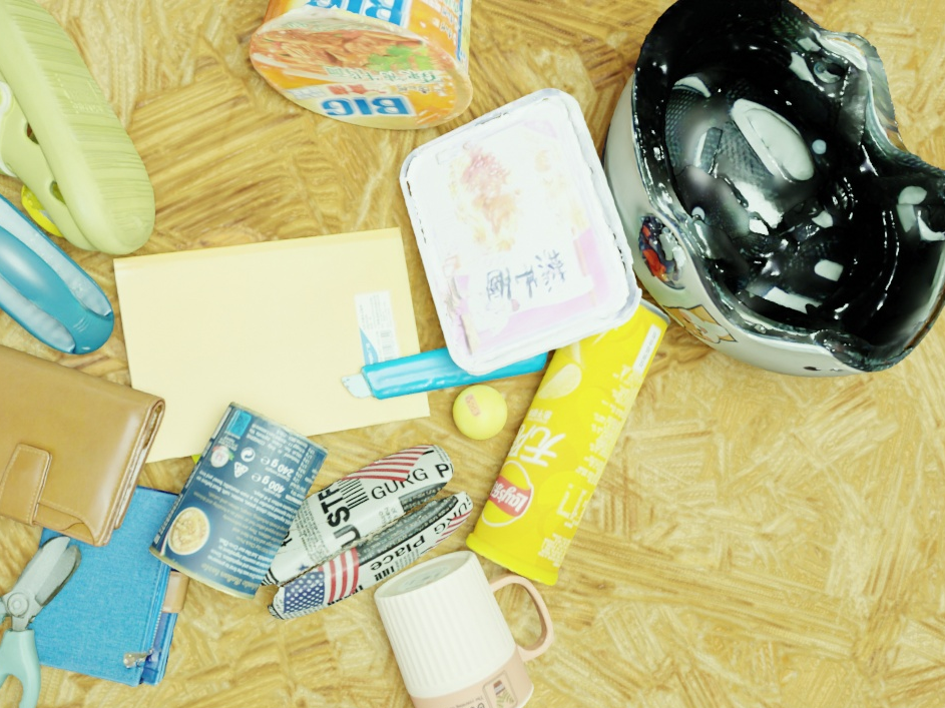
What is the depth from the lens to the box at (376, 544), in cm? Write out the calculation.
Edges: (268, 606), (470, 496)
Real size across the line of sight ≈ 16.4 cm
Size in the image = √((470 - 268)² + (606 - 496)²) = 230 px
Focal length ≈ 920 px
Depth = focal length · real size / size in the image = 920 · 16.4 / 230 = 65.6 cm
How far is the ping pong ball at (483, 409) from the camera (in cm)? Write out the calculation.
Edges: (451, 412), (508, 412)
Real size across the line of sight ≈ 4.2 cm
Size in the image = 508 - 451 = 57 px
Depth = focal length · real size / size in the image = 920 · 4.2 / 57 = 67.8 cm
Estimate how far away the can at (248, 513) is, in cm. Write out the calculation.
Edges: (281, 425), (198, 580)
Real size across the line of sight ≈ 11.6 cm
Size in the image = √((281 - 198)² + (580 - 425)²) = 176 px
Depth = focal length · real size / size in the image = 920 · 11.6 / 176 = 60.6 cm
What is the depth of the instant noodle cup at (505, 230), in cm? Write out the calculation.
Edges: (481, 116), (559, 348)
Real size across the line of sight ≈ 17.2 cm
Size in the image = √((559 - 481)² + (348 - 116)²) = 245 px
Depth = focal length · real size / size in the image = 920 · 17.2 / 245 = 64.6 cm
